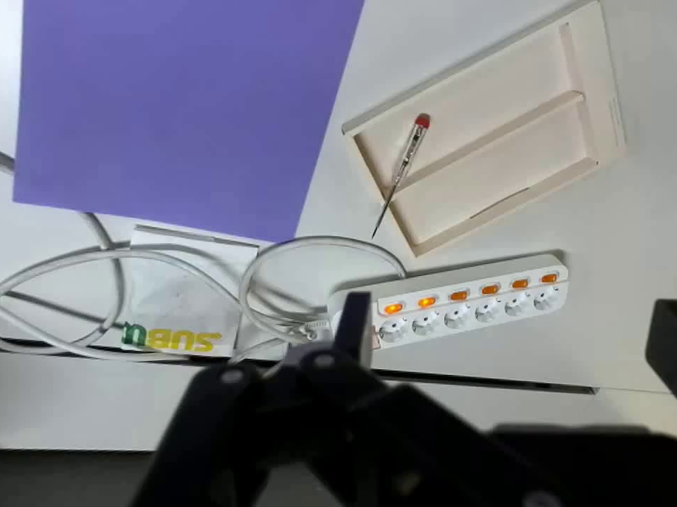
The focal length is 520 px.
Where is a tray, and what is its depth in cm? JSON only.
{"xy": [606, 77], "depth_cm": 55.8}
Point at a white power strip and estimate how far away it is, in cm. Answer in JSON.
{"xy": [471, 300], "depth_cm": 66.3}
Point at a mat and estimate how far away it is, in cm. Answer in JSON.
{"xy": [180, 105], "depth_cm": 48.1}
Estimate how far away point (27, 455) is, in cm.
63.5
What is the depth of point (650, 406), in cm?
97.6
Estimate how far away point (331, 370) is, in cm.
11.2
